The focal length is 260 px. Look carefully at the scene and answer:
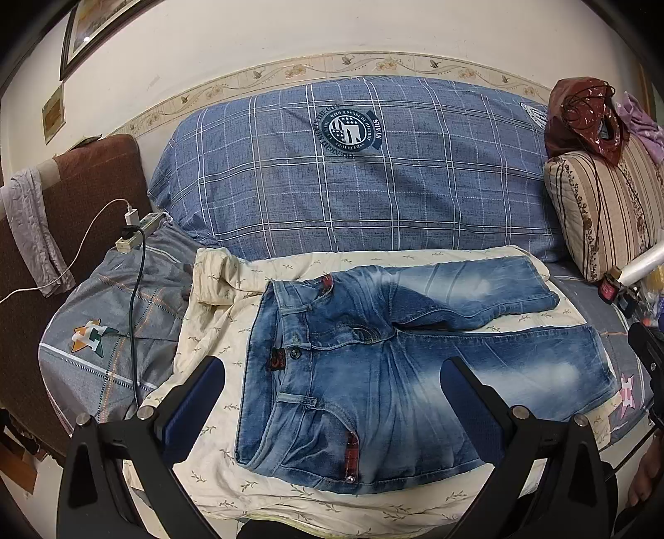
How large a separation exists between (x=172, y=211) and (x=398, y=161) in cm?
60.1

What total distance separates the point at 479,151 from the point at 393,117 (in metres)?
0.227

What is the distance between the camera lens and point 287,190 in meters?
0.552

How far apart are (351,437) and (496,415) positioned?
0.740ft

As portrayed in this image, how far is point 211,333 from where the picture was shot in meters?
0.413

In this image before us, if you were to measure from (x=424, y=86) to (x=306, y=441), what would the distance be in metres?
0.775

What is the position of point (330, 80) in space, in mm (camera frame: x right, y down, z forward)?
(-2, -662, 626)

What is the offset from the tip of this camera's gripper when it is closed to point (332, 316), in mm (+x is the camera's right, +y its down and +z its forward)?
(3, 14, 272)

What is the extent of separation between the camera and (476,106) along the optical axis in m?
0.456

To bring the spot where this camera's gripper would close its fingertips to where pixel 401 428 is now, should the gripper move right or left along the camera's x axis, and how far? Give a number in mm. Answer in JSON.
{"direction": "right", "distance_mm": 80}

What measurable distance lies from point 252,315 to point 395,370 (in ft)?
0.930

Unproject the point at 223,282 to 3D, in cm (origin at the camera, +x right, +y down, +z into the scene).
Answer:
(-22.0, -0.6, 49.0)

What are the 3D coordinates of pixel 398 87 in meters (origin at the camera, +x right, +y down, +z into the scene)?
(0.169, -0.496, 0.481)

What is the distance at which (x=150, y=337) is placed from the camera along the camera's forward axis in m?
0.363

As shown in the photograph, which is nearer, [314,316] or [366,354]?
[366,354]

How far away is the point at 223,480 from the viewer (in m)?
0.225

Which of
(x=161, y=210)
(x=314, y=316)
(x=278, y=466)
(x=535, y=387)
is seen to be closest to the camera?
(x=278, y=466)

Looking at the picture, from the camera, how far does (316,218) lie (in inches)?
22.21

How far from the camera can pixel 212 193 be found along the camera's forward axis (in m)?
0.558

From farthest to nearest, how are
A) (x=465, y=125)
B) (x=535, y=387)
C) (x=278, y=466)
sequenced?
(x=465, y=125), (x=535, y=387), (x=278, y=466)

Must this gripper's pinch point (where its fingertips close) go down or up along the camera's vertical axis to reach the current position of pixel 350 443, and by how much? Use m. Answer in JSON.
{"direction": "down", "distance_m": 0.140}

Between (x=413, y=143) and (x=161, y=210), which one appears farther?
(x=161, y=210)

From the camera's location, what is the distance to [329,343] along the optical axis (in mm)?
367

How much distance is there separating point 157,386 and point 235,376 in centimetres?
13.7

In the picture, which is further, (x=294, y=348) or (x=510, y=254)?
(x=510, y=254)

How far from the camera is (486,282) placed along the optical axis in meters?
0.442

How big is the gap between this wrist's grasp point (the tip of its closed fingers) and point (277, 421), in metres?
0.202
